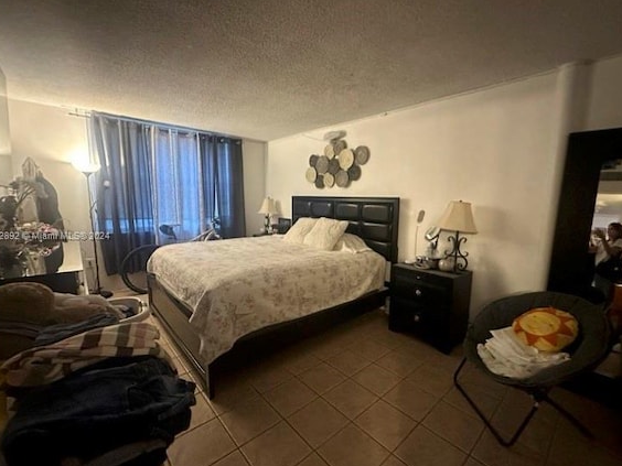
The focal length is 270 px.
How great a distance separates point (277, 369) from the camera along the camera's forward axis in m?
2.12

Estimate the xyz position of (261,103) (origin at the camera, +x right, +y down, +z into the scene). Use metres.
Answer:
(-0.51, -1.38, 2.93)

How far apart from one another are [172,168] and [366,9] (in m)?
3.63

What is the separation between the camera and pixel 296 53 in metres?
1.92

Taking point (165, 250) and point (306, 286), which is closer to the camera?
point (306, 286)

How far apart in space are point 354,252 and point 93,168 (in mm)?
3140

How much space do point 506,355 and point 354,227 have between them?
2.13 meters

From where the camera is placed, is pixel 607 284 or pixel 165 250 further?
pixel 165 250

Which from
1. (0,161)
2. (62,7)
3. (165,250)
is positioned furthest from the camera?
(165,250)

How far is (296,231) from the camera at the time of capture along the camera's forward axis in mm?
3585

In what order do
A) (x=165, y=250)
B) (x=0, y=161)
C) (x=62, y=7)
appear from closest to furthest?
(x=62, y=7) → (x=0, y=161) → (x=165, y=250)

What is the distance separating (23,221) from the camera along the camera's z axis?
8.59ft

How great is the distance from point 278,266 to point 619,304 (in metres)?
2.43

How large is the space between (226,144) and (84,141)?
181cm

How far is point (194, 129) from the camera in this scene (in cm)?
424

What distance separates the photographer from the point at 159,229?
410 centimetres

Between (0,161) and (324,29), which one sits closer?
(324,29)

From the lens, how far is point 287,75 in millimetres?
2276

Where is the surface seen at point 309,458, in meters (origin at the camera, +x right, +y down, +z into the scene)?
(0.00, 1.18, 1.39)

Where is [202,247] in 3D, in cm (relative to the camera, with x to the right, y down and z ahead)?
(-118, 16, 305)

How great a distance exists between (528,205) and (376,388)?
1.90 m

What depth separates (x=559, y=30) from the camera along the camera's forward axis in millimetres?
1530

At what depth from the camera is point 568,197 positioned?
6.21 feet
